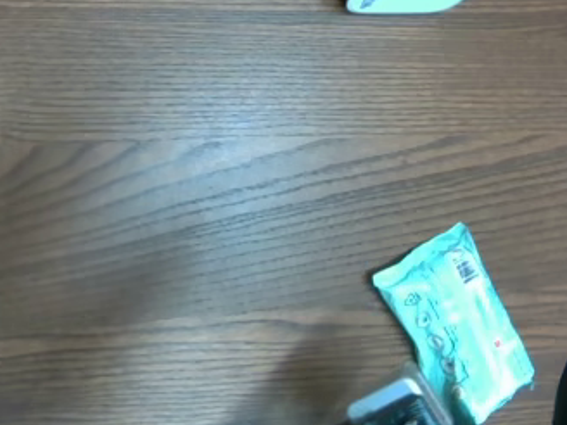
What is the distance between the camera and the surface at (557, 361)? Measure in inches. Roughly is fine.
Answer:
around 18 in
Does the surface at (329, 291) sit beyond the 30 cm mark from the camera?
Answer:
yes
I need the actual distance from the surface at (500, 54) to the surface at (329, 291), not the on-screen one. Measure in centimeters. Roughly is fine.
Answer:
around 23 cm
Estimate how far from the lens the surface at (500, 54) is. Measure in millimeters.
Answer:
around 441 mm
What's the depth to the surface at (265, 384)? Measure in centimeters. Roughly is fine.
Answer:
around 39 cm
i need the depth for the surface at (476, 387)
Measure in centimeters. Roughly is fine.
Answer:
around 42 cm
